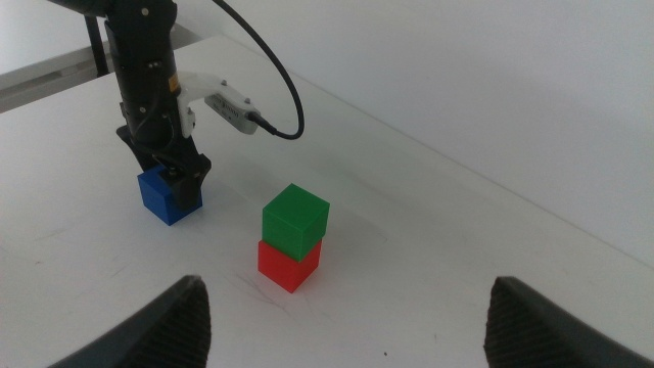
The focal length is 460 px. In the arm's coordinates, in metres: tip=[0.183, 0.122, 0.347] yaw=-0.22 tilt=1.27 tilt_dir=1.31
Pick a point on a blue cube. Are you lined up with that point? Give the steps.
Blue cube: at (168, 194)
Where the gripper would land if it went straight down: below the picture
Gap right in the picture ~ -0.157 m
Gap up in the picture ~ 0.333 m
Picture right, in the arm's axes = (cos(yaw), sin(yaw)) = (cos(-0.22), sin(-0.22)) = (0.976, -0.218)
Picture up, in the arm's axes = (-sin(yaw), cos(yaw)) = (0.218, 0.976)
Move = gap right * picture right + gap up * picture up = -0.157 * (0.976, -0.218) + 0.333 * (0.218, 0.976) = (-0.081, 0.359) m
Target = tip + move = (0.183, 0.122) + (-0.081, 0.359) = (0.102, 0.481) m
Length of the move = sqrt((-0.081)**2 + 0.359**2) = 0.368 m
Lined up (within 0.02 m)? 0.368 >= 0.02, so no
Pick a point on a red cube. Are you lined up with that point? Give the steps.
Red cube: at (288, 263)
Where the gripper would land if it went straight down: below the picture
Gap right in the picture ~ -0.016 m
Gap up in the picture ~ 0.254 m
Picture right, in the arm's axes = (cos(yaw), sin(yaw)) = (cos(-0.22), sin(-0.22)) = (0.976, -0.218)
Picture up, in the arm's axes = (-sin(yaw), cos(yaw)) = (0.218, 0.976)
Move = gap right * picture right + gap up * picture up = -0.016 * (0.976, -0.218) + 0.254 * (0.218, 0.976) = (0.040, 0.251) m
Target = tip + move = (0.183, 0.122) + (0.040, 0.251) = (0.223, 0.373) m
Length of the move = sqrt(0.040**2 + 0.251**2) = 0.254 m
Lined up (within 0.02 m)? 0.254 >= 0.02, so no
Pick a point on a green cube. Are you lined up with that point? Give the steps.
Green cube: at (296, 217)
Where the gripper would land if it went straight down: below the picture
Gap right in the picture ~ -0.012 m
Gap up in the picture ~ 0.261 m
Picture right, in the arm's axes = (cos(yaw), sin(yaw)) = (cos(-0.22), sin(-0.22)) = (0.976, -0.218)
Picture up, in the arm's axes = (-sin(yaw), cos(yaw)) = (0.218, 0.976)
Move = gap right * picture right + gap up * picture up = -0.012 * (0.976, -0.218) + 0.261 * (0.218, 0.976) = (0.045, 0.257) m
Target = tip + move = (0.183, 0.122) + (0.045, 0.257) = (0.228, 0.379) m
Length of the move = sqrt(0.045**2 + 0.257**2) = 0.261 m
Lined up (within 0.02 m)? 0.261 >= 0.02, so no
